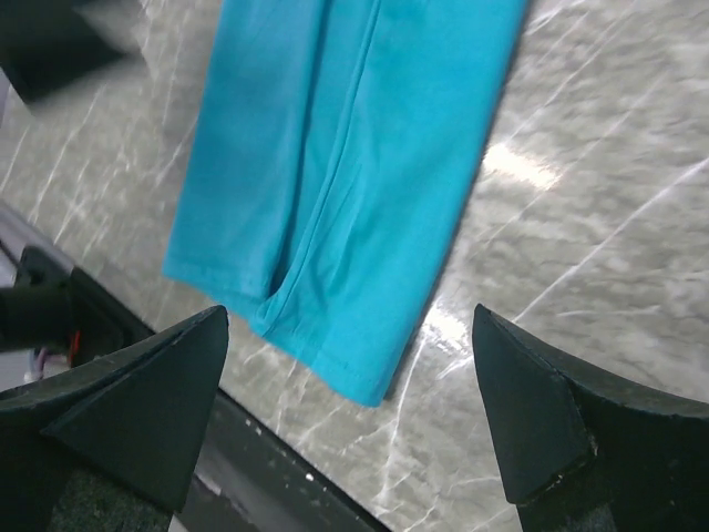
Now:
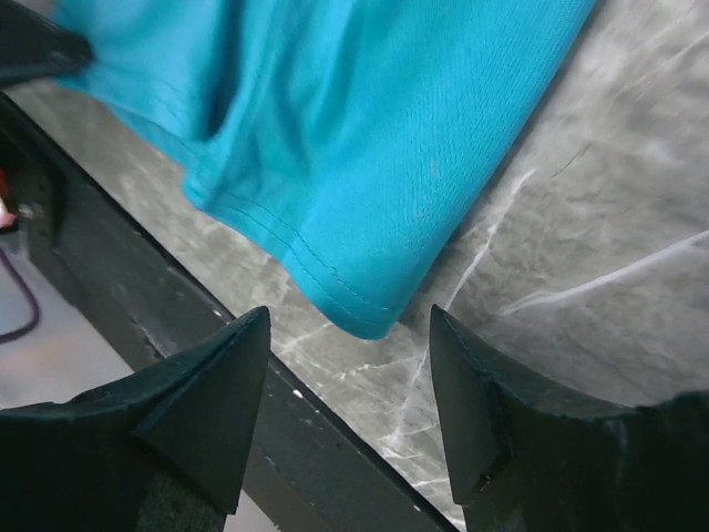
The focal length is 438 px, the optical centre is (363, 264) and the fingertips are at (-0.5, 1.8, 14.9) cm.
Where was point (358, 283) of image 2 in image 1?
[360, 368]
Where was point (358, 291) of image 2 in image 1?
[360, 373]
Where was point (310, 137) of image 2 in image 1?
[328, 292]
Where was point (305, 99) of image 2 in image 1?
[325, 273]
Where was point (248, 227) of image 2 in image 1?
[289, 348]
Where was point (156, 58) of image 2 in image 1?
[243, 258]
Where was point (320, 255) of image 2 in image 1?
[336, 357]
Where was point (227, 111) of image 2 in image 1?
[282, 281]
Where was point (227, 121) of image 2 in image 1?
[282, 285]
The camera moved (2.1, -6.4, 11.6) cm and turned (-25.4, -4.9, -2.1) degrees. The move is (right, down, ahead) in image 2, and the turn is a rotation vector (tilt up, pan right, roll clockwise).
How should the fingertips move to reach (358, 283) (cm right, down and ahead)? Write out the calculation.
Match in image 1: (360, 368)
Lens distortion: small
Without the rotation = (360, 368) rotated by (25.4, 4.9, 2.1) degrees = (398, 171)
Disparity in y = 171 - 283 = -112 px
Pixels from centre = 171 - 264 = -93 px
Depth = (focal length · move down - pixels from centre · move ahead) / disparity = (438 · (-6.4) - (-93) · 11.6) / (-112) = (-2803.2 - (-1078.8)) / (-112) = -1724.4 / (-112) = 15.4 cm
Right of the camera = (x - centre x) · depth / focal length = (358 - 363) · 15.4 / 438 = -0.2 cm
Down from the camera = (y - centre y) · depth / focal length = (283 - 264) · 15.4 / 438 = 0.7 cm
From the fingertips = (right, down, depth) - fingertips = (-0.2, 0.7, 15.4) - (-0.5, 1.8, 14.9) = (0.3, -1.1, 0.5) cm
Between the fingers? maybe
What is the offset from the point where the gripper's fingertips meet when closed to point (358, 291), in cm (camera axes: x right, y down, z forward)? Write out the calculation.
Match in image 1: (360, 373)
Lens distortion: small
Without the rotation = (360, 373) rotated by (25.4, 4.9, 2.1) degrees = (398, 176)
Disparity in y = 176 - 291 = -115 px
Pixels from centre = 176 - 264 = -88 px
Depth = (focal length · move down - pixels from centre · move ahead) / disparity = (438 · (-6.4) - (-88) · 11.6) / (-115) = (-2803.2 - (-1020.8)) / (-115) = -1782.4 / (-115) = 15.5 cm
Right of the camera = (x - centre x) · depth / focal length = (358 - 363) · 15.5 / 438 = -0.2 cm
Down from the camera = (y - centre y) · depth / focal length = (291 - 264) · 15.5 / 438 = 1.0 cm
From the fingertips = (right, down, depth) - fingertips = (-0.2, 1.0, 15.5) - (-0.5, 1.8, 14.9) = (0.3, -0.8, 0.6) cm
Between the fingers? maybe
